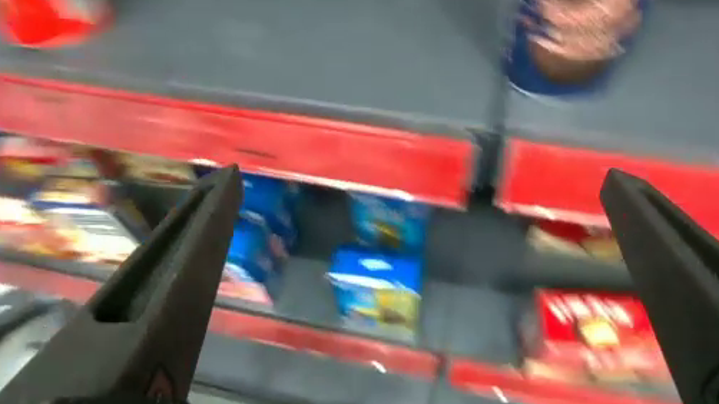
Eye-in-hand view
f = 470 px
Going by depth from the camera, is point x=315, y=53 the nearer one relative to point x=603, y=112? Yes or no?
no

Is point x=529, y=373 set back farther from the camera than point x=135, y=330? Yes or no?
yes

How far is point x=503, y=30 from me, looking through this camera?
~28.6 cm

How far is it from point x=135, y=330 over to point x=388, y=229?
~52.2 cm

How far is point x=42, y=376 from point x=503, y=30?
~28.6 cm

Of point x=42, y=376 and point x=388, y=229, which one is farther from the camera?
point x=388, y=229

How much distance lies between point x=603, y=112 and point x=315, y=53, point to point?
~16.8 cm

